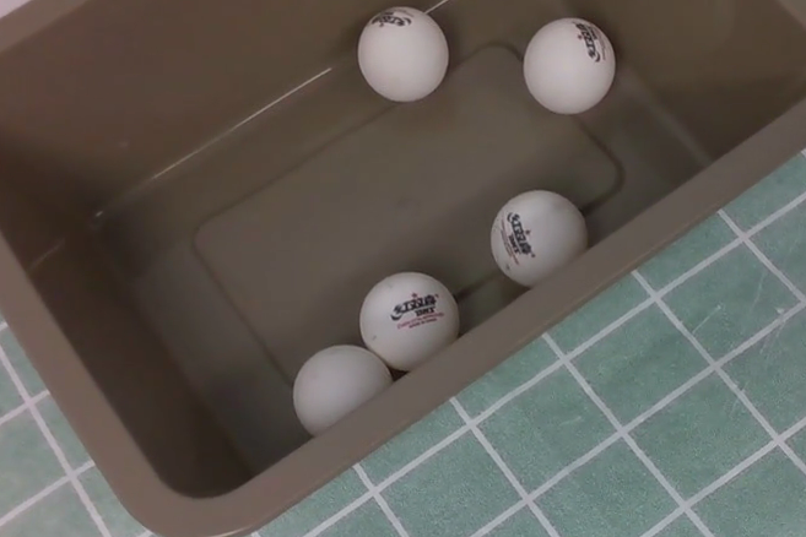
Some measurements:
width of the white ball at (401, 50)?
4.0 cm
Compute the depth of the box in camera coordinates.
49.7 cm
